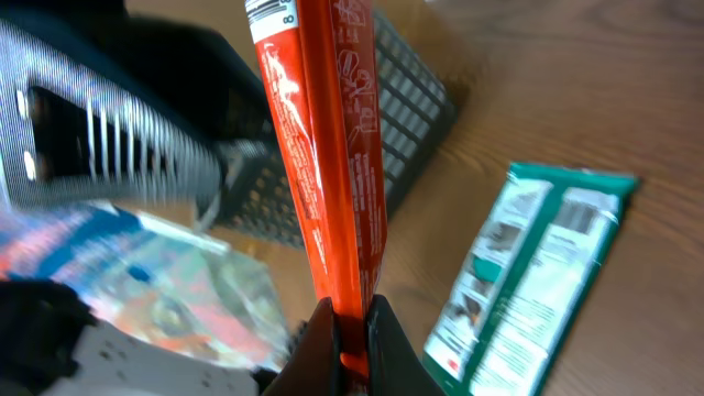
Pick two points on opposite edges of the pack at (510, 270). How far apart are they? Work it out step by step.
Actual span ≈ 13.0 cm
Edge pixels: (470, 251), (581, 304)
Span in the image = √((581 - 470)² + (304 - 251)²) = 123 px
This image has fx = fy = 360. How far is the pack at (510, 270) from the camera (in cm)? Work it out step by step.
Distance from the camera = focal length × actual span / span in the image = 360 × 13.0 / 123 = 38.0 cm
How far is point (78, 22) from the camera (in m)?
0.127
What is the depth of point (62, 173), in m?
0.119
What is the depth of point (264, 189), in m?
0.495
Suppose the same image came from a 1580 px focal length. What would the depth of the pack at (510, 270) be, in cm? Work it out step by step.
Distance from the camera = focal length × actual span / span in the image = 1580 × 13.0 / 123 = 167.0 cm
